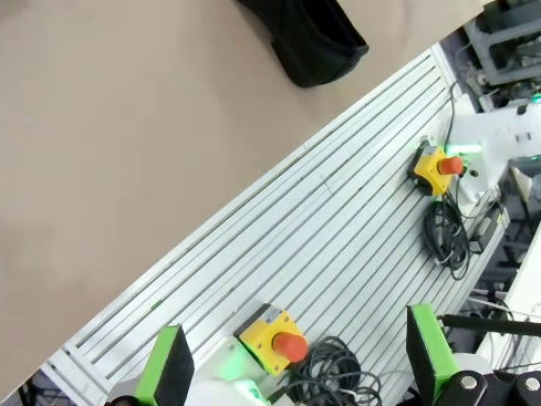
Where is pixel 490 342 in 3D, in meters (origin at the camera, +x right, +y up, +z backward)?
(0.524, -0.333, -0.821)

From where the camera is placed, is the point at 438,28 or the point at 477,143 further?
the point at 477,143

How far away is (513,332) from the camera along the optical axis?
58.3cm

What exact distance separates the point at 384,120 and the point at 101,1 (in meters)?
0.59

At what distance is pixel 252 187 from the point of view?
2.035 feet

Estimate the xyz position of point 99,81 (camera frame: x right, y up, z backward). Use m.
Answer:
(-0.173, 0.123, -0.368)

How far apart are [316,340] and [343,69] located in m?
0.46

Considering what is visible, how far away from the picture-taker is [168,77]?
409mm

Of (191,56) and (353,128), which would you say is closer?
(191,56)

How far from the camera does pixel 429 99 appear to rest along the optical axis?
870 mm

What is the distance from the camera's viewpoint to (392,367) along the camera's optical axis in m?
0.78

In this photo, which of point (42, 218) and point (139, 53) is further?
point (139, 53)

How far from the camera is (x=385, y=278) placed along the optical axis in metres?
0.77

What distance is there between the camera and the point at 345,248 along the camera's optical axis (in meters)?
0.72

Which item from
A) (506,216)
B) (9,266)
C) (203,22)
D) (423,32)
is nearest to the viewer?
(9,266)

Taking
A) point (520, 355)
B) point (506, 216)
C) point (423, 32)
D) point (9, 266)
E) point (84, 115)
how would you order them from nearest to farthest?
point (9, 266) < point (84, 115) < point (423, 32) < point (520, 355) < point (506, 216)

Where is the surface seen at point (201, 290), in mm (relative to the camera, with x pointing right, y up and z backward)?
(-101, -127, -571)

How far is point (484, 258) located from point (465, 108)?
0.40 meters

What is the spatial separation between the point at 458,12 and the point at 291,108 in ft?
1.76

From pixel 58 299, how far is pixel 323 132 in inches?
20.15

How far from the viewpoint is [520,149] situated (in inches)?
29.20

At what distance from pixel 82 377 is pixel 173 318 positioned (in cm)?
15.8

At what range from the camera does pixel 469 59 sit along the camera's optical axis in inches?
99.16
